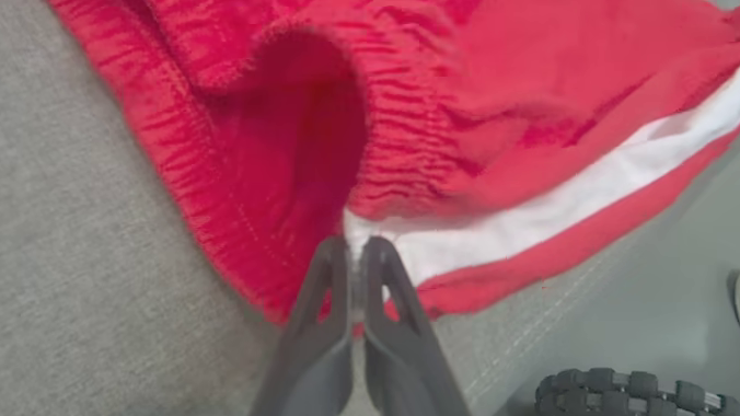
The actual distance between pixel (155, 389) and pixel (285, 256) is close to 44 millimeters.
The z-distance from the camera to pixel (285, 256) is 143 millimeters.
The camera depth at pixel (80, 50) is 136 millimeters.
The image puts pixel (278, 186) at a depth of 144 millimeters.
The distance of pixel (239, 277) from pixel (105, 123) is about 52 millimeters.
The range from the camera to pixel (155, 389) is 125 millimeters.
